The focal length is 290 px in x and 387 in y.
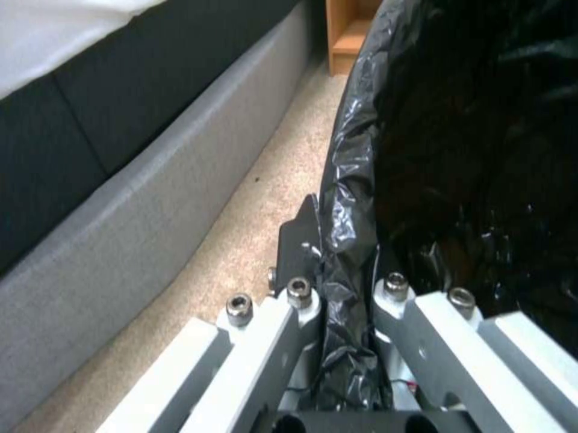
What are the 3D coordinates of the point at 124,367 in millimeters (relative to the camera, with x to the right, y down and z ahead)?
(-259, 175, 459)

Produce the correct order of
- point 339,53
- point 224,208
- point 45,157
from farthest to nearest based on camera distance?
point 339,53, point 224,208, point 45,157

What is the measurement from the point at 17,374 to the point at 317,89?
826 millimetres

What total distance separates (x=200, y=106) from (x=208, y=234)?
0.637 ft

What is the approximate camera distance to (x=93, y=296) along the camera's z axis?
43.3cm

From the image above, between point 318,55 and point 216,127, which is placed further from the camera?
point 318,55

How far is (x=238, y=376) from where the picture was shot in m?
0.071

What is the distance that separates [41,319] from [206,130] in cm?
32.2

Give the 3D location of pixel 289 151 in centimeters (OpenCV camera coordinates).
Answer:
(0.3, -12.7, 73.1)

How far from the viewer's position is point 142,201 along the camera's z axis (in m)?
0.448

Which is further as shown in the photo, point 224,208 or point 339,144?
point 224,208

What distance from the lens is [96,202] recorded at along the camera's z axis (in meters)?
0.407

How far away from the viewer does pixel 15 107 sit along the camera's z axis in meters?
0.311

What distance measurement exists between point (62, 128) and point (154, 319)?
266 mm

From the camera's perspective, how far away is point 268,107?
0.734m

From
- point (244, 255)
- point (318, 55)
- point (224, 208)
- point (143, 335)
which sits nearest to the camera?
point (143, 335)

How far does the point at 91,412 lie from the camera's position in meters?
0.424

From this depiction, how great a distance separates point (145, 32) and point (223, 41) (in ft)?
0.572

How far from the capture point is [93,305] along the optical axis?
43.7cm

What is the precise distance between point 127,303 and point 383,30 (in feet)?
1.638

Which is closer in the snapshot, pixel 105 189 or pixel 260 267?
pixel 105 189

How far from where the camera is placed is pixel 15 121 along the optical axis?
0.313 m

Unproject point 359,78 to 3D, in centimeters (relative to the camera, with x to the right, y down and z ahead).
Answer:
(3.2, -4.8, 13.1)
